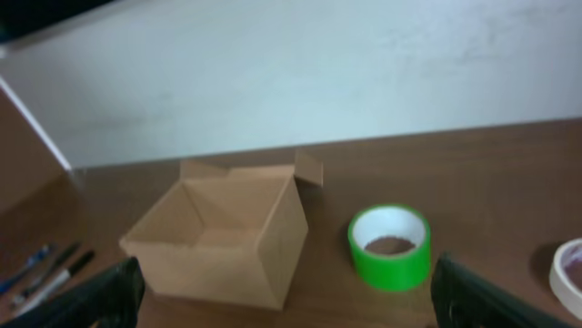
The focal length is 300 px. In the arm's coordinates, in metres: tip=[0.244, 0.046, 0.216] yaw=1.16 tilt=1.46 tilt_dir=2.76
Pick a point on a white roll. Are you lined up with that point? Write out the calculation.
White roll: pixel (566, 281)
Going straight down, the gripper lands: below the image
Offset right in the image: about 0.201 m
Offset up in the image: about 0.108 m
Image right, in the arm's axes = (cos(yaw), sin(yaw)) = (cos(1.16), sin(1.16)) = (0.399, 0.917)
Image up, in the arm's axes = (-sin(yaw), cos(yaw)) = (-0.917, 0.399)
Move = offset right * image right + offset up * image up = 0.201 * (0.399, 0.917) + 0.108 * (-0.917, 0.399) = (-0.019, 0.227) m
New position = tip + move = (0.244, 0.046) + (-0.019, 0.227) = (0.225, 0.273) m
Distance to move = sqrt((-0.019)^2 + 0.227^2) = 0.228 m
Lined up (within 0.02 m)? 0.228 >= 0.02, so no
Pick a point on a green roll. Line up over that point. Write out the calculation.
Green roll: pixel (390, 246)
Going straight down, the gripper lands: below the image
Offset right in the image: about 0.071 m
Offset up in the image: about 0.199 m
Image right, in the arm's axes = (cos(yaw), sin(yaw)) = (cos(1.16), sin(1.16)) = (0.399, 0.917)
Image up, in the arm's axes = (-sin(yaw), cos(yaw)) = (-0.917, 0.399)
Move = offset right * image right + offset up * image up = 0.071 * (0.399, 0.917) + 0.199 * (-0.917, 0.399) = (-0.154, 0.145) m
New position = tip + move = (0.244, 0.046) + (-0.154, 0.145) = (0.090, 0.191) m
Distance to move = sqrt((-0.154)^2 + 0.145^2) = 0.212 m
Lined up before moving (within 0.02 m)? 0.212 >= 0.02, so no
